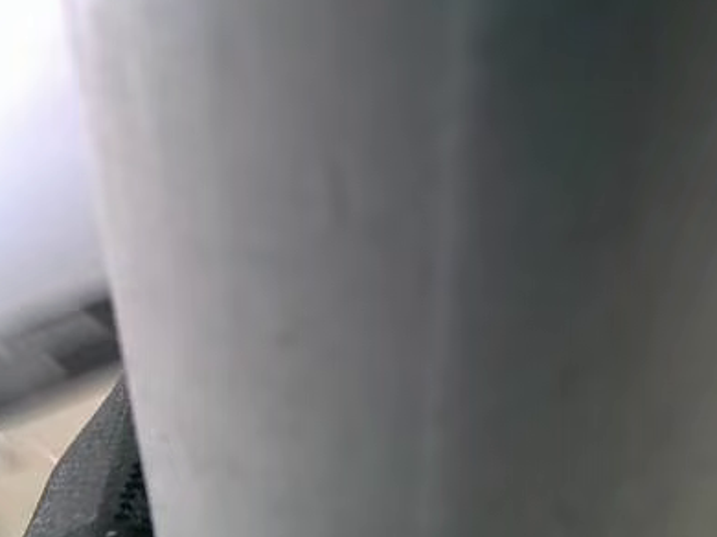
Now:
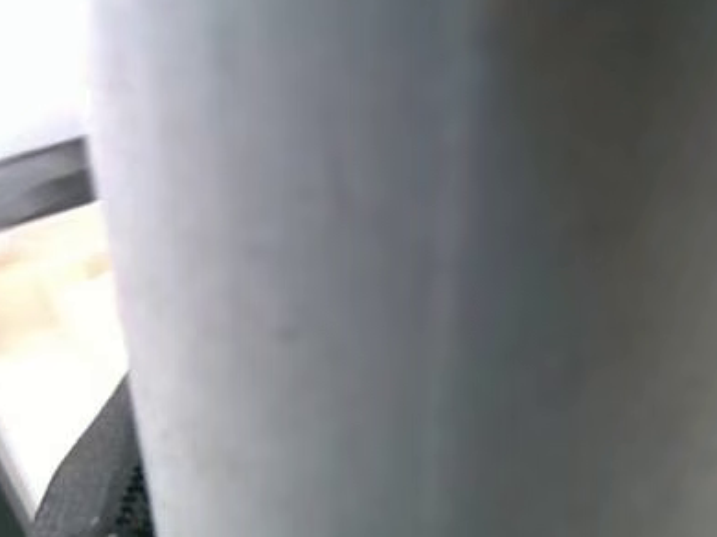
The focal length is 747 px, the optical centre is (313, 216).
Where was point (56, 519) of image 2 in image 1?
on the gripper
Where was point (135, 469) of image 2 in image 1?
on the gripper
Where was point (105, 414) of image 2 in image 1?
on the gripper
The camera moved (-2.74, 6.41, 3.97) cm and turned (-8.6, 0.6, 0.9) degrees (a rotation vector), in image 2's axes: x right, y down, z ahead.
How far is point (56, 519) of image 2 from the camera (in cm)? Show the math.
In image 1: it moves with the camera, so can't triangulate
Depth ≈ 6.6 cm
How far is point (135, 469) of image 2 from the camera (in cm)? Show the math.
In image 1: it moves with the camera, so can't triangulate
Depth ≈ 6.7 cm
